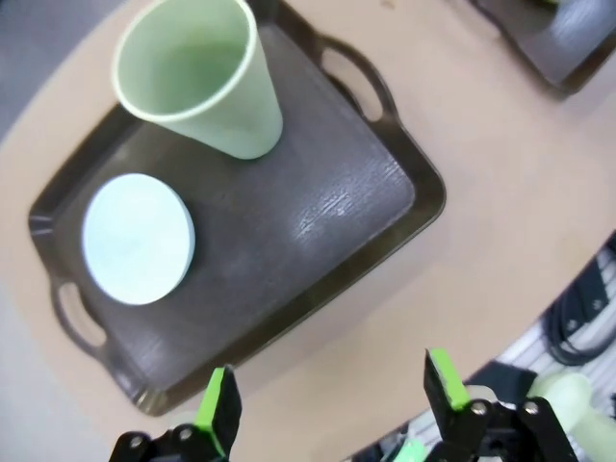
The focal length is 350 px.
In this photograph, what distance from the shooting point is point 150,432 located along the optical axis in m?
0.33

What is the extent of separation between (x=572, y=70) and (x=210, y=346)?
50.5cm

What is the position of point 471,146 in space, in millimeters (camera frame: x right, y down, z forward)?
(176, -95, 324)

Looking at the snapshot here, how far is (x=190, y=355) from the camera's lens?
1.040 ft

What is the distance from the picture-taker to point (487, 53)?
31.6 cm

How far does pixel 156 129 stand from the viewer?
309 millimetres

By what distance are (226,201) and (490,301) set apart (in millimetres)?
290

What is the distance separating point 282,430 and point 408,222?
9.85 inches

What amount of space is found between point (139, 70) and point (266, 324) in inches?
9.37

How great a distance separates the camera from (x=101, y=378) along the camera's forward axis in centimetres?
31.7

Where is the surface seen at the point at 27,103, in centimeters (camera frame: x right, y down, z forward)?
(-33.1, -16.3, 30.4)

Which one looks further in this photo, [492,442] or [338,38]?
[338,38]

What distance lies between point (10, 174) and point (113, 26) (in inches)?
8.36

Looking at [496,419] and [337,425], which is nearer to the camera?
[496,419]

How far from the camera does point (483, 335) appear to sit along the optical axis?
332 mm

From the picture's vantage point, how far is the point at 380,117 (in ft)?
1.04

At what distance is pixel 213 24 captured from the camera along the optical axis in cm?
18.7

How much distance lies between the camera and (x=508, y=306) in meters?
0.33

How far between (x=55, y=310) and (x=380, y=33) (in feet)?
1.52

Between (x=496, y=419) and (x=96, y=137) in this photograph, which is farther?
(x=96, y=137)

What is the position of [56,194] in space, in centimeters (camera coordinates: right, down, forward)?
(-26.5, -4.7, 31.0)
